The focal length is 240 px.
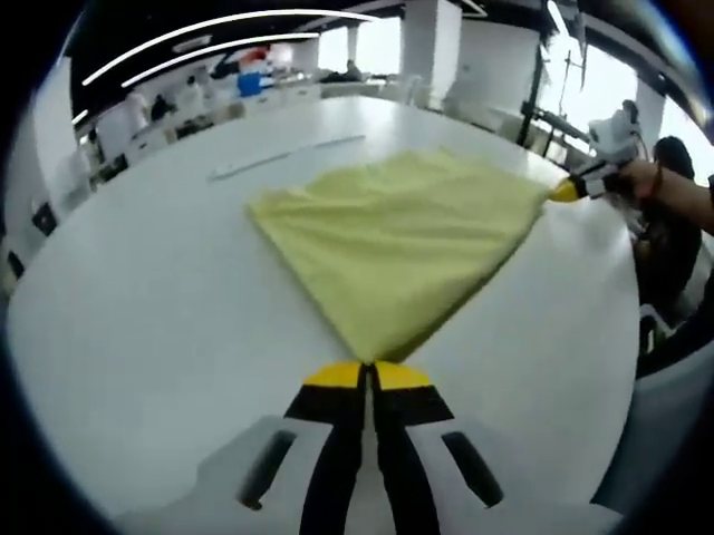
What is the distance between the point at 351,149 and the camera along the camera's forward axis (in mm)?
367

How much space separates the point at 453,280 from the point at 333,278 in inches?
3.51

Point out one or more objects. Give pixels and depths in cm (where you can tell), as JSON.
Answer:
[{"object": "white table", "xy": [145, 323]}, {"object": "template", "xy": [251, 166], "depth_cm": 32.5}, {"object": "yellow garment", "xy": [396, 245], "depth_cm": 19.3}]

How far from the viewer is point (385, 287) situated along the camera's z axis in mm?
161

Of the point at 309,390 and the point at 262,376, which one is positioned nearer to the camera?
the point at 309,390

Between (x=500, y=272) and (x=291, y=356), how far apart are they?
17.5 centimetres

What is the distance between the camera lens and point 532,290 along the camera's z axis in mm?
168

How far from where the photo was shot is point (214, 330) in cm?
13.8

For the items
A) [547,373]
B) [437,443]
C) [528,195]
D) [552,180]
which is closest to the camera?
[437,443]

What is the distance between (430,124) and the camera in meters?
0.551

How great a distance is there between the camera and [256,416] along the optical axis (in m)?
0.103

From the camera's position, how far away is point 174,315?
0.464ft

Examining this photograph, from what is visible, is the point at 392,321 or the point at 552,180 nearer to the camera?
the point at 392,321

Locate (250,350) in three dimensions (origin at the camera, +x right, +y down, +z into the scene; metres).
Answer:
(-0.074, 0.055, 0.132)

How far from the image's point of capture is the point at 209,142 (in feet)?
1.590

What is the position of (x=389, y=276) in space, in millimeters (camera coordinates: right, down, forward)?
(17, 9, 168)

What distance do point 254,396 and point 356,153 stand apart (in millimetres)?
355

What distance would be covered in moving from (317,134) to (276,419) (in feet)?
1.637
